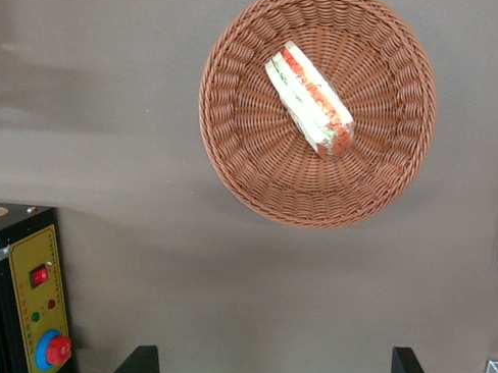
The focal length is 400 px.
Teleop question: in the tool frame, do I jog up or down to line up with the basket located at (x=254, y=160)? For pointing at the basket located at (x=254, y=160), the required vertical shift in the end effector's frame is up.
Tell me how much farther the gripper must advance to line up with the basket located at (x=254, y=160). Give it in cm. About 40.4 centimetres along the axis.
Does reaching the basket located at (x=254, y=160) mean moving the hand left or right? For the basket located at (x=254, y=160), it's left.
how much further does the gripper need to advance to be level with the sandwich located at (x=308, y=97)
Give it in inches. 12.0 inches more.
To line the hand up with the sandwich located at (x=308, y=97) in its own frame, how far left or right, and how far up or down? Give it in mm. It's 15 millimetres right and 148 millimetres up in the gripper's frame.
